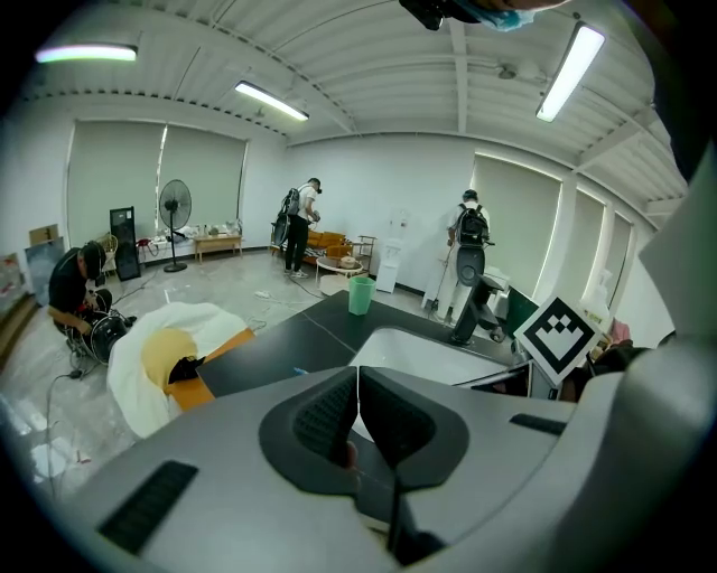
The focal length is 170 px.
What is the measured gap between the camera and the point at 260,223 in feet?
13.040

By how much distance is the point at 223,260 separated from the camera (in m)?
2.994

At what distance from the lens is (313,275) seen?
9.859 feet

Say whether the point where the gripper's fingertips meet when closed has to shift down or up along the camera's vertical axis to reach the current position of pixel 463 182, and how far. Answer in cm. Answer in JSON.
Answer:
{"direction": "up", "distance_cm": 173.6}

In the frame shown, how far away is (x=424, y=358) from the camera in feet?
1.313

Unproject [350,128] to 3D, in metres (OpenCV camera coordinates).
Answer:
(-0.138, -3.006, 2.598)

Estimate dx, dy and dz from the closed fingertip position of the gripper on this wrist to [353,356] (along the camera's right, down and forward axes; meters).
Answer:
(-0.015, 0.088, 0.199)

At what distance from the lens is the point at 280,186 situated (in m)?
4.032

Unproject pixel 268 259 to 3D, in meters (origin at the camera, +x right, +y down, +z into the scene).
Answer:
(-1.991, -0.536, 3.525)

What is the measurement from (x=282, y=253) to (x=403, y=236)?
275.2 centimetres

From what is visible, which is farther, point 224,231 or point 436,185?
point 224,231

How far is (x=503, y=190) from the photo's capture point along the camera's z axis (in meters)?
2.094

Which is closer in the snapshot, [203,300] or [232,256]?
[203,300]

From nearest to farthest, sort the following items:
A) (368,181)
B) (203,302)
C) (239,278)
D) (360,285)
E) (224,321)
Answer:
1. (360,285)
2. (224,321)
3. (203,302)
4. (239,278)
5. (368,181)

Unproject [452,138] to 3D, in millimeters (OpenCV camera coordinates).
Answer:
(1649, -2527, 2177)

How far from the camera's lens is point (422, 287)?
3.047 meters

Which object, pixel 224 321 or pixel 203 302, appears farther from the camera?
pixel 203 302

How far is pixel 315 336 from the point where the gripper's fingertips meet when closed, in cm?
25.4

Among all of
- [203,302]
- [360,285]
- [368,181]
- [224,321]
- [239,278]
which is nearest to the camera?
[360,285]

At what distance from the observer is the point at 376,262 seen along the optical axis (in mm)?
3355

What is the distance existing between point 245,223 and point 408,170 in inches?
152.89

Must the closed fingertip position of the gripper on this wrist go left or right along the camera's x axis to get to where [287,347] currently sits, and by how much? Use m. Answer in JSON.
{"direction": "left", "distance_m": 0.138}

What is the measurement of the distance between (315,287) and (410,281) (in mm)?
1755

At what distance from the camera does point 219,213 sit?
3.094 meters

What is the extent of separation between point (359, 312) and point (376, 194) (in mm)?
3170

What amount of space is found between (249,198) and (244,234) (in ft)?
2.970

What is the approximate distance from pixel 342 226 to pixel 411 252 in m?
1.563
